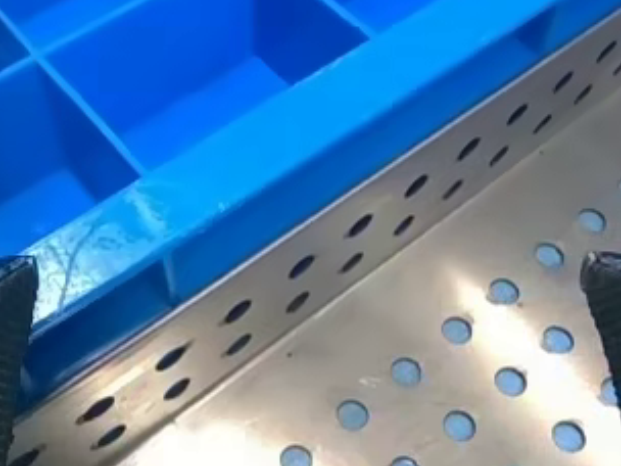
Question: Find the depth of pixel (86, 417). A rough figure will do.
Answer: 6 inches.

Question: Verify: pixel (583, 107) has smaller depth from the camera than pixel (182, 313).
Answer: No.

Question: At what distance from the camera does pixel (542, 213) appear? A rough figure will do.
Answer: 8 inches.

Question: need distance pixel (86, 417) to pixel (583, 107)
A rough figure will do.
Answer: 6 inches.

